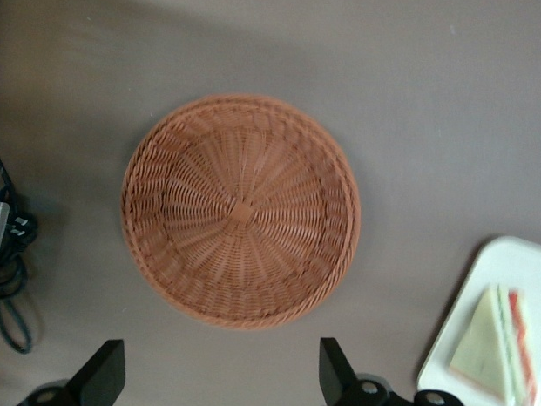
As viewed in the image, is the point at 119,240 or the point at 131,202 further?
the point at 119,240

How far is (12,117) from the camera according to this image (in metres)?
0.46

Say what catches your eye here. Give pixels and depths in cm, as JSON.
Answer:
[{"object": "cream tray", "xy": [512, 258], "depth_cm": 45.1}, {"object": "sandwich", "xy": [499, 345], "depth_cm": 42.9}, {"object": "reddish-brown wicker basket", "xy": [240, 209], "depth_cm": 44.9}]

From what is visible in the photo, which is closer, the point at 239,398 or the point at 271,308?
the point at 271,308

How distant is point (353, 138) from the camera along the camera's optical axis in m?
0.43

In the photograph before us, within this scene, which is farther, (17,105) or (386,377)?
(386,377)

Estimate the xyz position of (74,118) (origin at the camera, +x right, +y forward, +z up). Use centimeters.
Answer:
(-26.2, 45.1, 11.3)

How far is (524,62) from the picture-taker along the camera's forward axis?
0.41 m

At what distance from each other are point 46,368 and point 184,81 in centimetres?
49.8

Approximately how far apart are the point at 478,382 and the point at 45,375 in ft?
2.12

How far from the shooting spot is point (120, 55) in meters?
0.43

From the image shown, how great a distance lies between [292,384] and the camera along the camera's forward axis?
0.51 metres

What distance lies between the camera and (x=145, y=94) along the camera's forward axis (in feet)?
1.44

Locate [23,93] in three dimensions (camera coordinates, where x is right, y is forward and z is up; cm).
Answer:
(-32.8, 44.8, 14.5)

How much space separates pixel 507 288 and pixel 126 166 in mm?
548

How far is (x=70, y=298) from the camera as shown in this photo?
0.51 metres

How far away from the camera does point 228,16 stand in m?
0.42

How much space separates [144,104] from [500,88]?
447 mm
